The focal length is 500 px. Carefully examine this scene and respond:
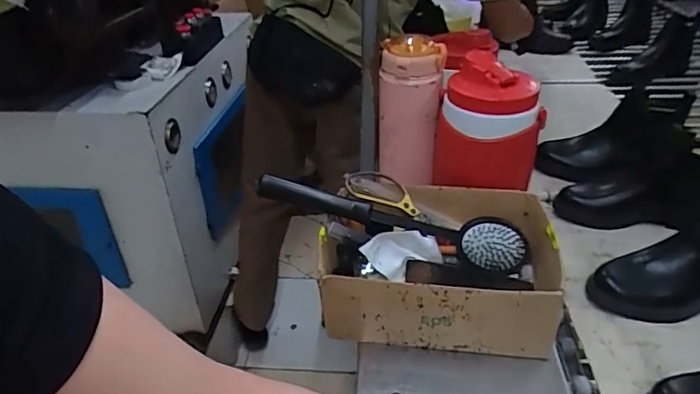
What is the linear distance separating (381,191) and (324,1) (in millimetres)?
536

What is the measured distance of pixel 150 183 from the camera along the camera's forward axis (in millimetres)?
1168

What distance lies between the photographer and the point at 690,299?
0.652 meters

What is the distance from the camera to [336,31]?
106.6 cm

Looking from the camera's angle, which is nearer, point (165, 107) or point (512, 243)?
point (512, 243)

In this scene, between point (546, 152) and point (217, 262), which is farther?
point (217, 262)

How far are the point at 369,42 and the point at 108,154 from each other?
2.162ft

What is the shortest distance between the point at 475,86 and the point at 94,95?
3.017ft

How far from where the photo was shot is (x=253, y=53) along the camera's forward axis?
44.75 inches

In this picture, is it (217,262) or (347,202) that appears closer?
(347,202)

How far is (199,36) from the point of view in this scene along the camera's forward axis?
4.435 ft

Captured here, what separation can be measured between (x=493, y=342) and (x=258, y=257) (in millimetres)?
1074

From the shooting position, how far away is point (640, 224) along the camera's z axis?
805 mm

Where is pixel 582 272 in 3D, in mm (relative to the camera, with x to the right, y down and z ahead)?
(340, 110, 736)

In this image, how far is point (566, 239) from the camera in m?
0.816

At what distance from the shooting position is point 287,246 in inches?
73.48

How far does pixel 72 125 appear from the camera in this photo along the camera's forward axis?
1131 millimetres

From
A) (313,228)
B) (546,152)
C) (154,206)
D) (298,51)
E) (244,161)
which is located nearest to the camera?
(546,152)

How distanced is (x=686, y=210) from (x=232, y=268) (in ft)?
3.999

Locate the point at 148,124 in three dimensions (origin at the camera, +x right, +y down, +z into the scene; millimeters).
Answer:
(-446, -161, 1115)

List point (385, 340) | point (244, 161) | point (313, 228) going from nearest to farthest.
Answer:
point (385, 340) < point (244, 161) < point (313, 228)

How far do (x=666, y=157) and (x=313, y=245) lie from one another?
50.74 inches

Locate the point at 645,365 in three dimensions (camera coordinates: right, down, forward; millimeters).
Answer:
(355, 202, 606)
